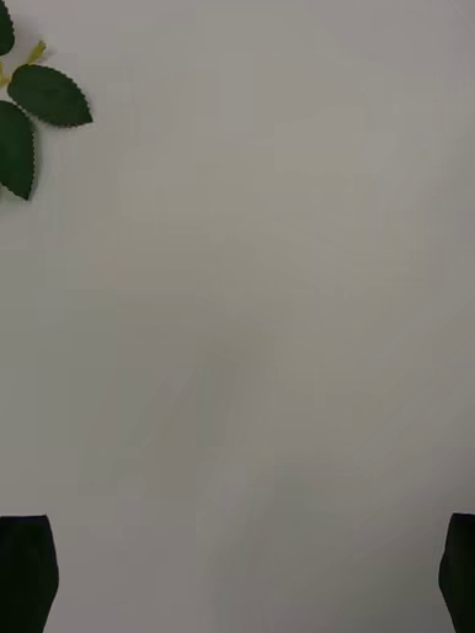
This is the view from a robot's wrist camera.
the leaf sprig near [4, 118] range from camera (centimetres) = 24.3
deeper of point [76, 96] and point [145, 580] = point [76, 96]
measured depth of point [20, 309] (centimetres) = 22.6
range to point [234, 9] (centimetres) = 27.4
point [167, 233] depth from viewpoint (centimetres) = 23.8
